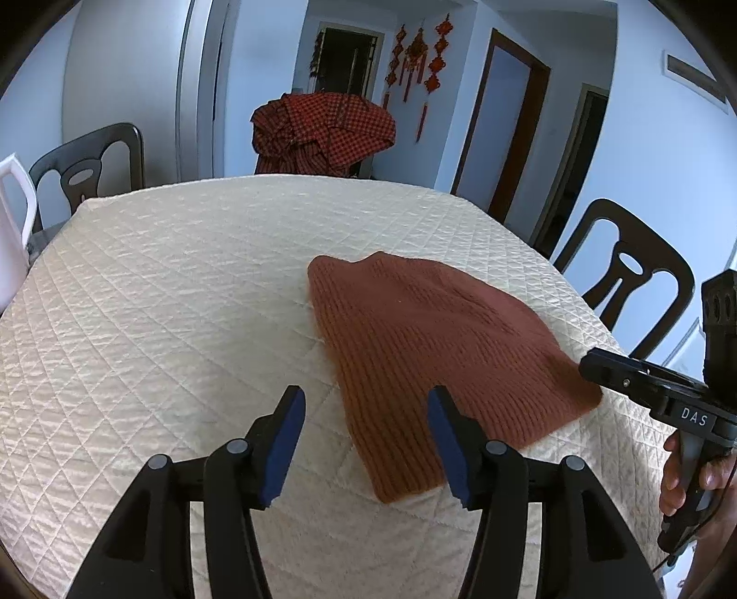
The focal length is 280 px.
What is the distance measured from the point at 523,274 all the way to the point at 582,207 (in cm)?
118.0

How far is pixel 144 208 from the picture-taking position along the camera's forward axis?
13.58 inches

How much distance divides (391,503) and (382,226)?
33.6cm

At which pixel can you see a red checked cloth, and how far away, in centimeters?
(323,129), 72.0 centimeters

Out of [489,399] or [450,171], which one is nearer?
[489,399]

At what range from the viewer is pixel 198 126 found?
0.693 m

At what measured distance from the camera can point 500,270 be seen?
0.351 metres

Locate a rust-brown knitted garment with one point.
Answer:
[436,350]

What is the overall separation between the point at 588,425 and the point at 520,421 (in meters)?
0.107

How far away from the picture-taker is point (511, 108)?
81.97 inches

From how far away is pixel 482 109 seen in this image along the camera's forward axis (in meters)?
2.001

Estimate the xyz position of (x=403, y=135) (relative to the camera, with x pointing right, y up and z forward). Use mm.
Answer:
(413, 1776, 2370)

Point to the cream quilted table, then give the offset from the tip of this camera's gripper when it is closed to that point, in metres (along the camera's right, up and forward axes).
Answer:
(184, 298), offset (-0.155, 0.051, 0.086)

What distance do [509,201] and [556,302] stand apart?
10.081 ft

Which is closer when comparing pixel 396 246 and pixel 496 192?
pixel 396 246

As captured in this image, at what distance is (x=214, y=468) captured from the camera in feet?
0.208

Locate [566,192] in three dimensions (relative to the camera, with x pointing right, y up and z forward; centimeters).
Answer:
(208.1, 126.5, 214.0)

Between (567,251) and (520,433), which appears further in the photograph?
(567,251)

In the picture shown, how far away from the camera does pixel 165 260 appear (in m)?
0.254

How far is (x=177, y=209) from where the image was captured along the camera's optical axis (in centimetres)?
34.6
